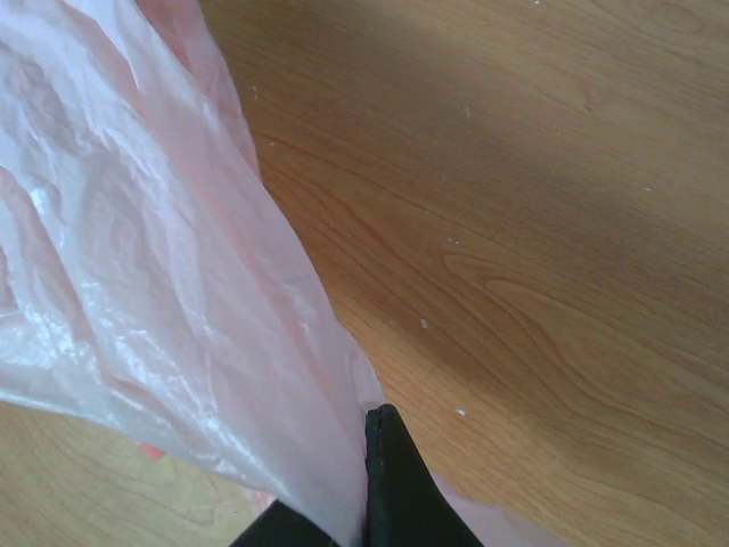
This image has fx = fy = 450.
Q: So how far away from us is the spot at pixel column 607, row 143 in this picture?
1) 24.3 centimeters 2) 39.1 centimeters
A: 1)
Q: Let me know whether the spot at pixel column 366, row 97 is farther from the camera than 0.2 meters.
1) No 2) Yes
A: 2)
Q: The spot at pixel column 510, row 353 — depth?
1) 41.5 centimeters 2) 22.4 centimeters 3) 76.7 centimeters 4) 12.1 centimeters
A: 2)
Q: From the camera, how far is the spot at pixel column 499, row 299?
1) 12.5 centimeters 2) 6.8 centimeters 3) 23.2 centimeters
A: 3)
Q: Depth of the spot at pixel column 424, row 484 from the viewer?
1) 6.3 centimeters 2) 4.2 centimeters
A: 1)
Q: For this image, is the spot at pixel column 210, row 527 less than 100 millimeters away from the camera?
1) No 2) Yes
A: 1)
